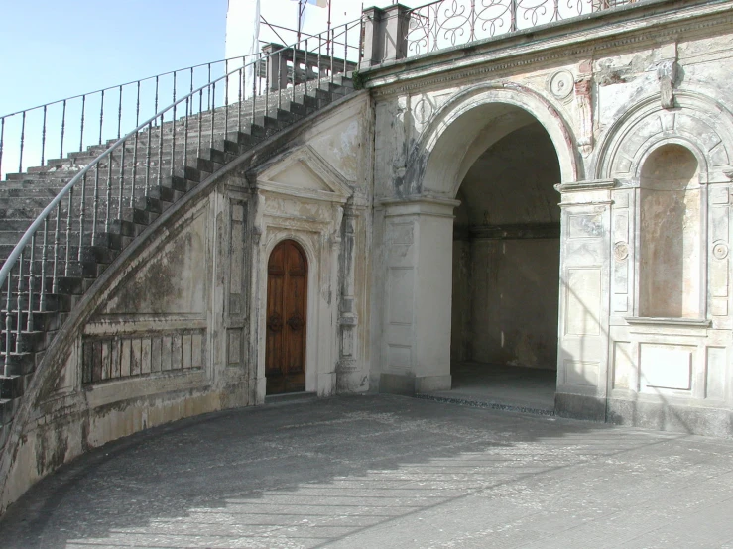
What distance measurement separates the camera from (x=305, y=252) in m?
12.0

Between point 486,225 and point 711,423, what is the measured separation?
859 centimetres

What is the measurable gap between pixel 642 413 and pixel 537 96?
4458 mm

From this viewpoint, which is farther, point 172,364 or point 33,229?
point 172,364

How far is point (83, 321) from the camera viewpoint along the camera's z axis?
313 inches

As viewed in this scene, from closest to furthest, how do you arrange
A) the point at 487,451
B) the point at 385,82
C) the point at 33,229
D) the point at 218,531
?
the point at 218,531
the point at 33,229
the point at 487,451
the point at 385,82

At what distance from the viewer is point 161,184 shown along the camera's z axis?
9500 millimetres

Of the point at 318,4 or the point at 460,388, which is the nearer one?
the point at 460,388

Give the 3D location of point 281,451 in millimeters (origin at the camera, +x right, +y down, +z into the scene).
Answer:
(-882, 1832, 8188)

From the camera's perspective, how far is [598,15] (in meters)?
9.97

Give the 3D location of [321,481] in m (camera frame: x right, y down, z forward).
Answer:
(-0.39, 1.82, 6.95)

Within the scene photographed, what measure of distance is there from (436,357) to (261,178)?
4.06 meters

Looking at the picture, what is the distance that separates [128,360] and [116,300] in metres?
0.75

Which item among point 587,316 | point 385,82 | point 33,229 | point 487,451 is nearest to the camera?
point 33,229

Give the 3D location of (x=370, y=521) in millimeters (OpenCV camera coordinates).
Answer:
(29, 1809, 5785)

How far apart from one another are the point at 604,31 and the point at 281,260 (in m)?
5.40

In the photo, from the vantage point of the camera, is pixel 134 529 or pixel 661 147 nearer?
pixel 134 529

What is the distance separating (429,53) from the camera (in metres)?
11.9

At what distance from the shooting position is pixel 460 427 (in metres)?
9.79

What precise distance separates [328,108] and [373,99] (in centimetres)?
115

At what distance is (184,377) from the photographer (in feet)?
32.7

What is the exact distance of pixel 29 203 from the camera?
9.78m

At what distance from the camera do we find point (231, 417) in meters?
10.1
